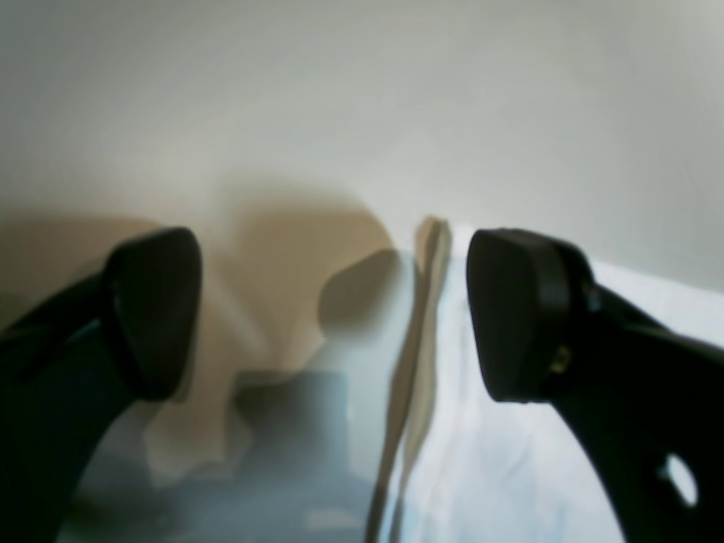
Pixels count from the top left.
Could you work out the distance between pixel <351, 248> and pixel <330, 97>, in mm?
Just about 50 millimetres.
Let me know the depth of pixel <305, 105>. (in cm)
I'd say 13 centimetres.
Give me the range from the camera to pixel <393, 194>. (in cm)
14 centimetres, roughly.
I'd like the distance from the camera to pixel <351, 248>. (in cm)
Looks like 13 centimetres.
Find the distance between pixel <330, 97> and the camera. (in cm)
13 centimetres from the camera.
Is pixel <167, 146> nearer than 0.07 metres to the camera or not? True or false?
false
